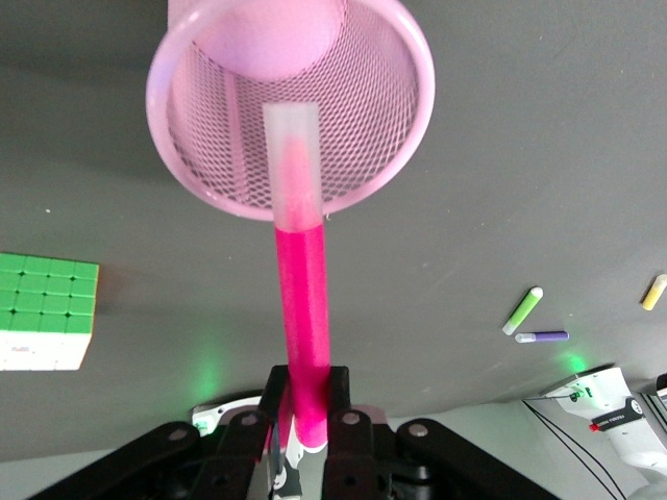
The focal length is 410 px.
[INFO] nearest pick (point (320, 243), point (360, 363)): point (320, 243)
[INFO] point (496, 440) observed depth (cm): 110.0
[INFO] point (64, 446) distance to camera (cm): 63.7
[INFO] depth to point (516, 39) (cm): 23.0
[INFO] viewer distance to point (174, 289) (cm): 35.6
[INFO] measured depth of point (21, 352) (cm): 27.2
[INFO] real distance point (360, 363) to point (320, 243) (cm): 52.9
